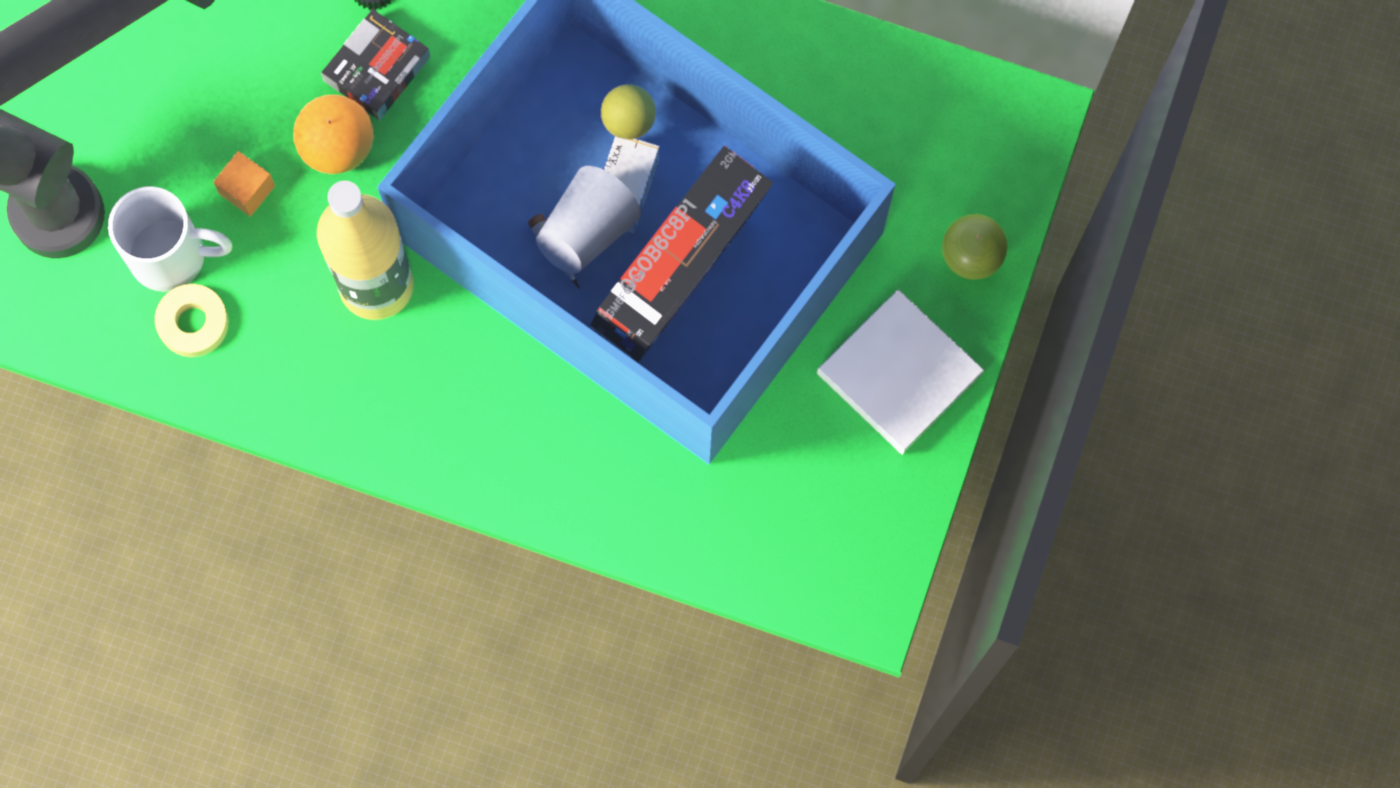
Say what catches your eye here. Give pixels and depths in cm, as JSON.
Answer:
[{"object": "cube", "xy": [244, 183], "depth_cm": 298.5}]

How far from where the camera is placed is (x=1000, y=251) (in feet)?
9.731

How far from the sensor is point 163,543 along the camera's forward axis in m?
3.700

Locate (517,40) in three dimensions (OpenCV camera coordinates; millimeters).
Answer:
(-180, -350, 2925)

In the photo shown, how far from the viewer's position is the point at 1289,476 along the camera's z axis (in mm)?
3733

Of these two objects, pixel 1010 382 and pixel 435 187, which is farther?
pixel 1010 382

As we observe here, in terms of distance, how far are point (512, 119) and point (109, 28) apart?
0.515 m

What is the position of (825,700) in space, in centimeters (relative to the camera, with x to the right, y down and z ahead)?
(15.5, 38.0, 366.3)

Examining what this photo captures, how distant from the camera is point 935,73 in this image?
306.2 centimetres

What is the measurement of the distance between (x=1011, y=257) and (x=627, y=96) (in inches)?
16.75

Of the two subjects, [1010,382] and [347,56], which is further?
[1010,382]

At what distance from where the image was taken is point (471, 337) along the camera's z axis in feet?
9.818

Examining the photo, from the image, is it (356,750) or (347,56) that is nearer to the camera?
(347,56)

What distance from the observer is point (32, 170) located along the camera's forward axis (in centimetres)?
279.5

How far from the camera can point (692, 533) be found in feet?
9.674

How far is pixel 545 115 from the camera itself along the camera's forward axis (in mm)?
3044

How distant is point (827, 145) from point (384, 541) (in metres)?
1.074

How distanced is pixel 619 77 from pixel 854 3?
0.451 metres
